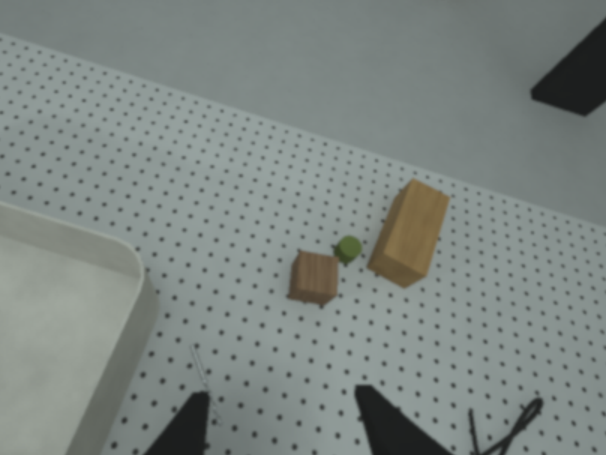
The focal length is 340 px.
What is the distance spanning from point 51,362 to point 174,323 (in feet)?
0.31

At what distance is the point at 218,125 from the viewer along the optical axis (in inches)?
15.33

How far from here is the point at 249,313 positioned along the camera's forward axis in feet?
0.99

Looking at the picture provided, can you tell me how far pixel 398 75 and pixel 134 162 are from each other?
193.7 centimetres

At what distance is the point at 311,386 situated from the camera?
28.9 cm

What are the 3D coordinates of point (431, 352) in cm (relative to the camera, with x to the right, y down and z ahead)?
(11.6, 11.6, 33.2)

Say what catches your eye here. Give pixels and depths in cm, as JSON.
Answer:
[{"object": "block", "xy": [314, 278], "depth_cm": 29.5}, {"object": "cap", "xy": [348, 250], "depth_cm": 33.6}]

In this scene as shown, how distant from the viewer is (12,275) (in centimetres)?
25.9

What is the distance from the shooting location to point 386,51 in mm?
2050

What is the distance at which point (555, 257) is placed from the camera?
0.42 metres

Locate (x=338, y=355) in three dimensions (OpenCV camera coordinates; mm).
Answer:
(29, 113, 307)

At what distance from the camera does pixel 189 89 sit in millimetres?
1553

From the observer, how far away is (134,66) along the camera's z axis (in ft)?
5.02
